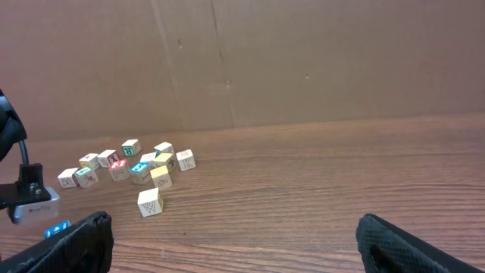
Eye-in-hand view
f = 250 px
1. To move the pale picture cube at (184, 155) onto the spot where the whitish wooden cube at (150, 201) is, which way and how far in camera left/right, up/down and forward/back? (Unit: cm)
left by 2.7, then down by 6.1, then back by 11.5
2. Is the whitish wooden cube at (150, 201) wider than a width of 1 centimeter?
yes
